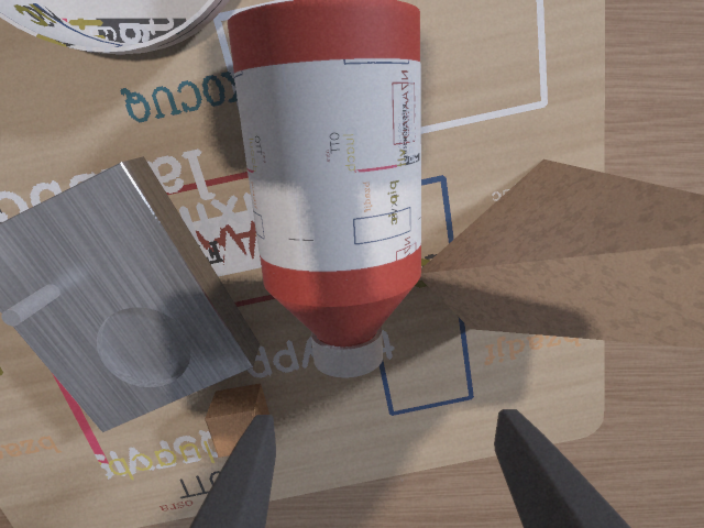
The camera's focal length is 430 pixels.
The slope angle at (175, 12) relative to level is 0 deg.
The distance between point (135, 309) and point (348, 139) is 128 mm.
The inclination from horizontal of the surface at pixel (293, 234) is 29 deg.
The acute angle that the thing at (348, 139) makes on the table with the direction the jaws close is 87 deg.
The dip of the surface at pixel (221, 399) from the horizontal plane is 90 deg.
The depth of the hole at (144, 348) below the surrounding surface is 5 mm.
